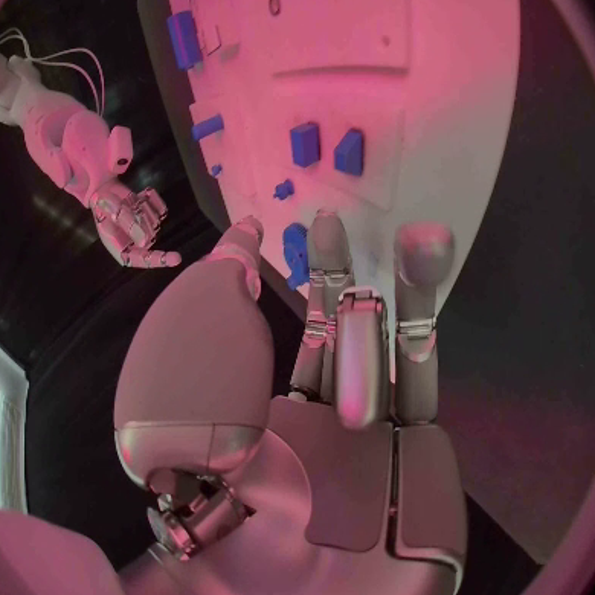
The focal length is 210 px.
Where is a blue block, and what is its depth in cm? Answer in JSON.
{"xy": [348, 156], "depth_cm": 10.4}
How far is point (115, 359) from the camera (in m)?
0.655
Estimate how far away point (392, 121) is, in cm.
8.9
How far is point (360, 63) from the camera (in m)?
0.081
